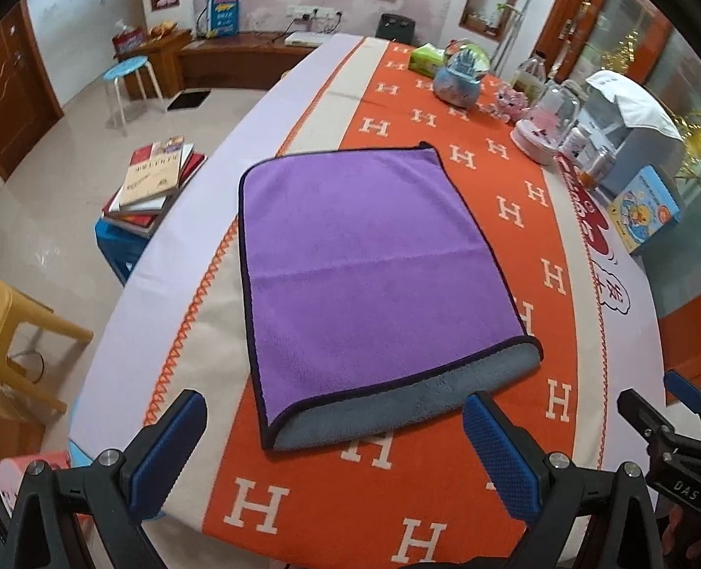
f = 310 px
The distance from the camera to pixel (205, 302) is 27.3 centimetres.
The distance from the camera to pixel (197, 89) is 176.2 centimetres.
The distance from the camera to pixel (152, 488) is 5.7 centimetres.
The distance from the camera to pixel (515, 411) is 26.8 centimetres.
The distance from the camera to pixel (268, 201) is 33.4 centimetres.
